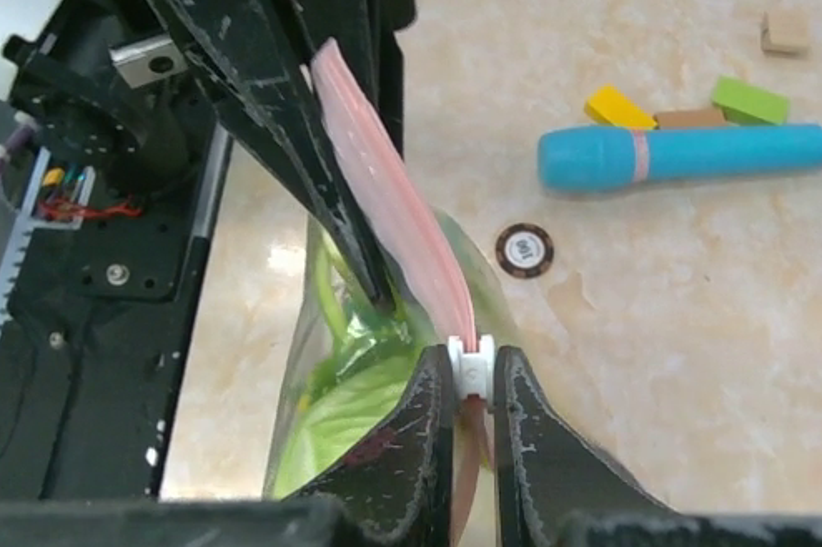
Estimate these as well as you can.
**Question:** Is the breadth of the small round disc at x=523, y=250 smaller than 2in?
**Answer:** Yep.

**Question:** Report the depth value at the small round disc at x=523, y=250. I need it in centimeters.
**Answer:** 49.2cm.

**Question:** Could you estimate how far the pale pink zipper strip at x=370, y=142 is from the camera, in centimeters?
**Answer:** 14.3cm.

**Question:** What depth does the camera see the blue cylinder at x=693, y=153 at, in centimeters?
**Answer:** 49.4cm.

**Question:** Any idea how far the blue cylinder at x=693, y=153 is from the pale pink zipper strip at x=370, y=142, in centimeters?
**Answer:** 38.9cm.

